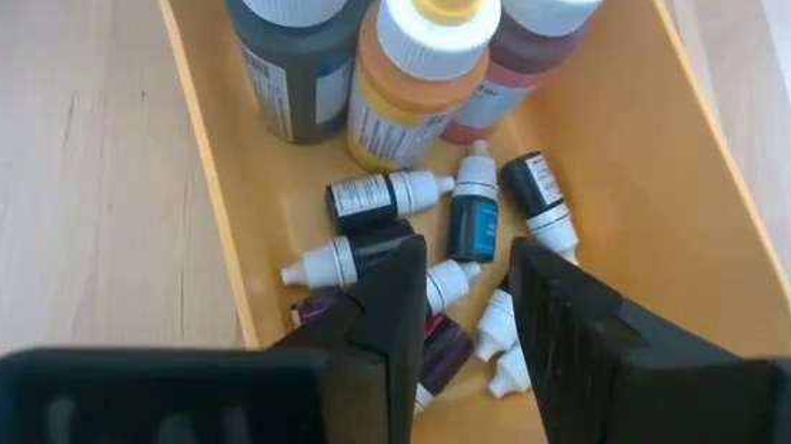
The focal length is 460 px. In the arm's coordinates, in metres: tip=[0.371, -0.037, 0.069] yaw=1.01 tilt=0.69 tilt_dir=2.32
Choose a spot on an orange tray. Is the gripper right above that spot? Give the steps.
Orange tray: pixel (710, 174)
Spot straight below the gripper: (411, 290)
Gap right in the picture ≈ 0.077 m
Gap up in the picture ≈ 0.030 m
Picture right, in the arm's axes = (cos(yaw), sin(yaw)) = (cos(1.01), sin(1.01)) = (0.532, 0.847)
Picture up, in the arm's axes = (-sin(yaw), cos(yaw)) = (-0.847, 0.532)
Move = gap right · picture right + gap up · picture up = 0.077 · (0.532, 0.847) + 0.030 · (-0.847, 0.532) = (0.016, 0.081) m
Target = tip + move = (0.371, -0.037) + (0.016, 0.081) = (0.387, 0.044) m
Length of the move = √(0.016² + 0.081²) = 0.083 m
Lined up (within 0.02 m)? 0.083 ≥ 0.02, so no
